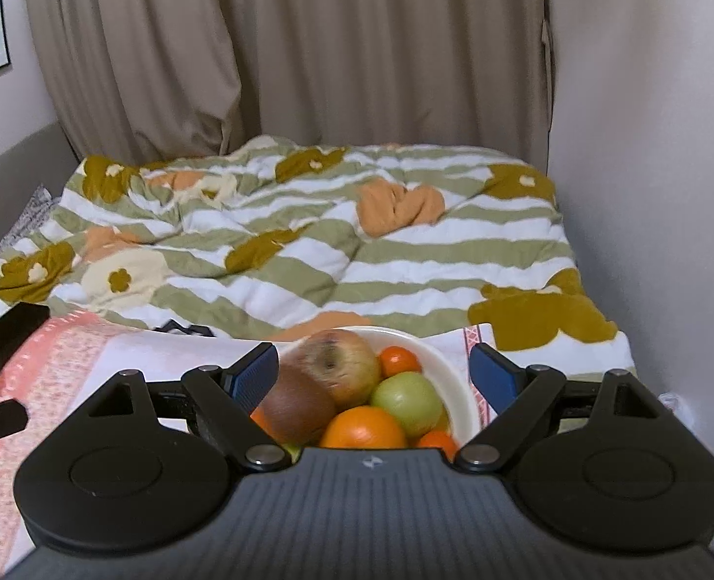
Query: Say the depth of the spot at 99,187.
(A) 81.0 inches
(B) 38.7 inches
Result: (B) 38.7 inches
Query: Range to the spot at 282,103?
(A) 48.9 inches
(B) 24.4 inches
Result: (A) 48.9 inches
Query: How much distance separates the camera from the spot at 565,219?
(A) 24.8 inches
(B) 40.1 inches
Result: (B) 40.1 inches
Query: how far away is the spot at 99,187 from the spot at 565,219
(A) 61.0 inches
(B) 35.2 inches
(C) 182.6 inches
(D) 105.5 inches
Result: (A) 61.0 inches
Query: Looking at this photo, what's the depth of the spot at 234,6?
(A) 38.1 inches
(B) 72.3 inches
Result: (A) 38.1 inches
